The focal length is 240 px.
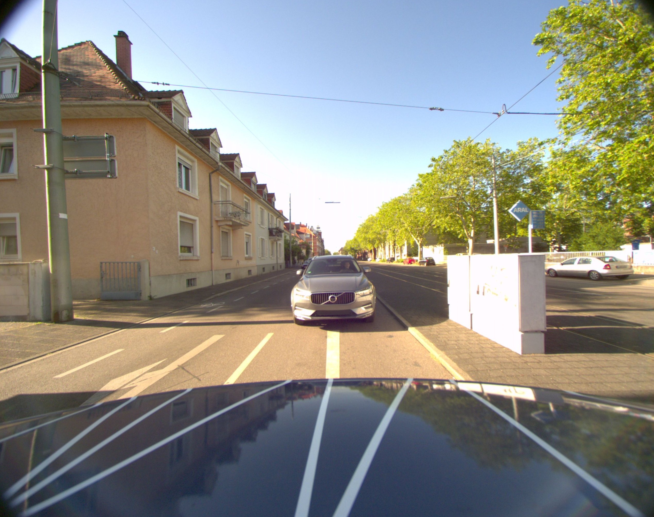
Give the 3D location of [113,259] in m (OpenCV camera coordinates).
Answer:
(-8.39, 0.05, 9.41)

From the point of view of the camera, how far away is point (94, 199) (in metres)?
9.39

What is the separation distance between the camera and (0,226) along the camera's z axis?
31.8ft

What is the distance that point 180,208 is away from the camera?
11.4 m

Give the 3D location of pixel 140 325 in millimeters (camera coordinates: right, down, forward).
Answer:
(-5174, 1857, 6643)

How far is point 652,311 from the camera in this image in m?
5.76

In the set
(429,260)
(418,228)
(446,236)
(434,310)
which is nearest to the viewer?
(434,310)

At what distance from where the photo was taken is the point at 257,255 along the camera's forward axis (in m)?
22.5

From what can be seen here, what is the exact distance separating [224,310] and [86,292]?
19.7ft

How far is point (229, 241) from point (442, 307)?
1458 centimetres

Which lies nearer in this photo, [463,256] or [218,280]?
[218,280]

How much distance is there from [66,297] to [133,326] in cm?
162

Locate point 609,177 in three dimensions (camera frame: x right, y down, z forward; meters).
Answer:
(16.70, -4.76, 13.58)

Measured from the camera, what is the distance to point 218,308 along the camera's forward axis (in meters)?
8.67

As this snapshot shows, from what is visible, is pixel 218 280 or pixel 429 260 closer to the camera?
pixel 218 280

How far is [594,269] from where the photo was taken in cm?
1339

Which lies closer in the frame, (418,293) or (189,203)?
(418,293)

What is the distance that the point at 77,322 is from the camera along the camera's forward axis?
660cm

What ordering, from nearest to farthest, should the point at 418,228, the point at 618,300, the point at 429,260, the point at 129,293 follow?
the point at 618,300 < the point at 129,293 < the point at 429,260 < the point at 418,228

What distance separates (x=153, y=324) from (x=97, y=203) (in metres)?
6.22

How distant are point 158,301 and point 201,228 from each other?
485cm

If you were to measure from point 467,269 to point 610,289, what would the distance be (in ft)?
38.7

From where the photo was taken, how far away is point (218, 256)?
1505 centimetres
